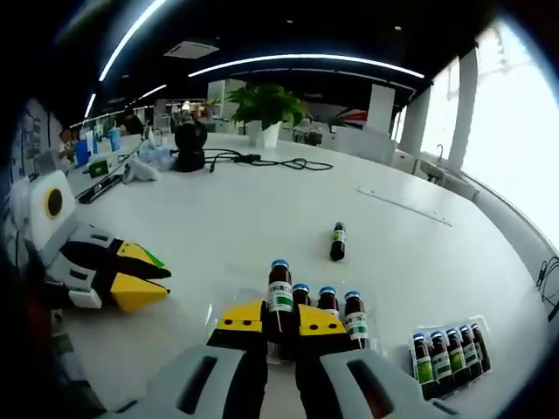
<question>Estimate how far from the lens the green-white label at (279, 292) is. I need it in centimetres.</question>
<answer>10.9</answer>
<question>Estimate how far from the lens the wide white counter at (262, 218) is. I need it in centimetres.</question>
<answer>28.3</answer>
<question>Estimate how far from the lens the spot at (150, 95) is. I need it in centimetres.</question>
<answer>417.1</answer>
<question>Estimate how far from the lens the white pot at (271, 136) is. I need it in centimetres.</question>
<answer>81.8</answer>
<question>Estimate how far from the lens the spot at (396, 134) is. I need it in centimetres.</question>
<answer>475.3</answer>
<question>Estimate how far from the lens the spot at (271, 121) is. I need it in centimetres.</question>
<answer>71.9</answer>
